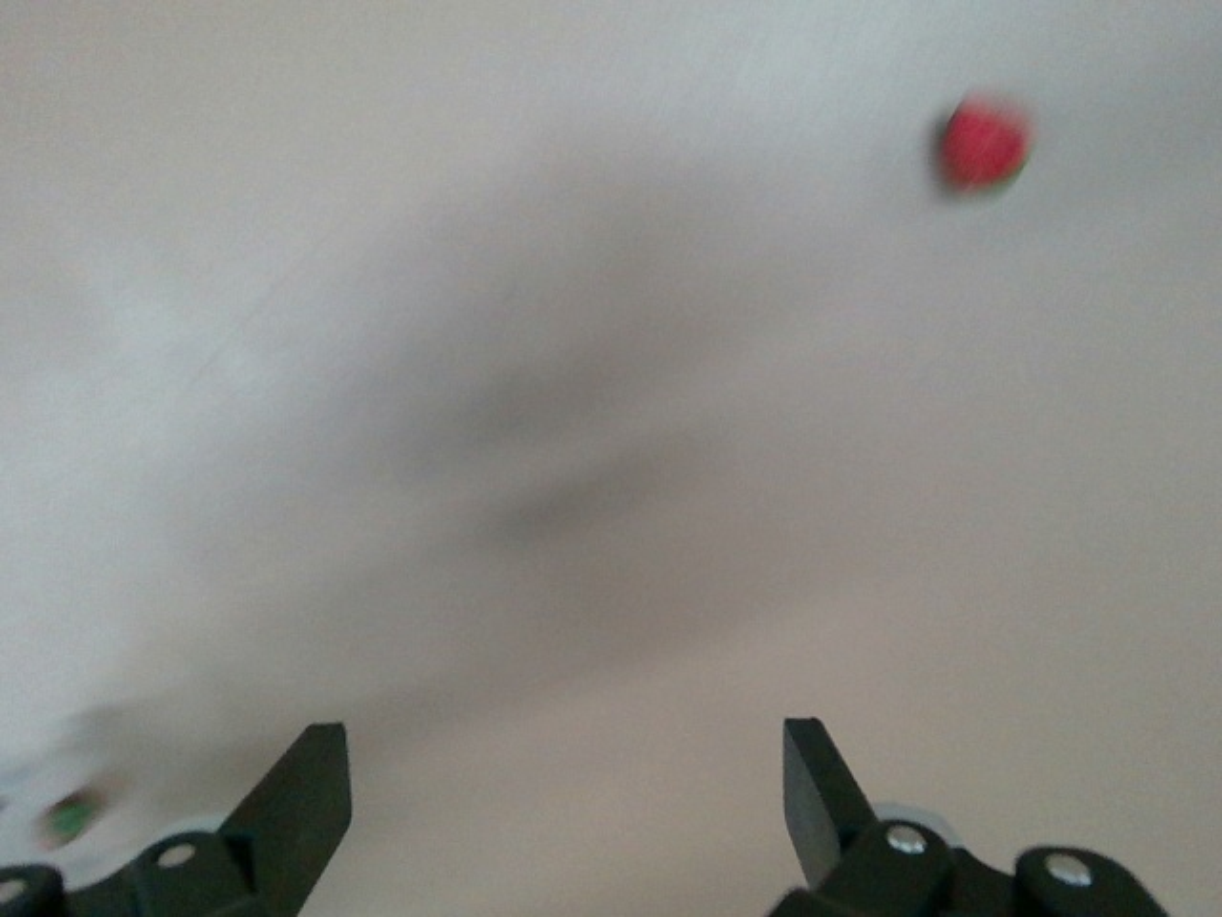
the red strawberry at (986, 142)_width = 3.4 centimetres
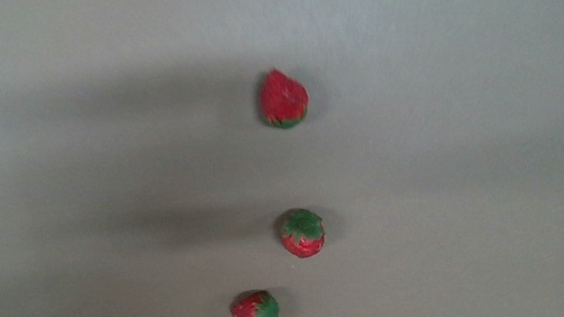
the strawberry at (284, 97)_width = 3.3 centimetres
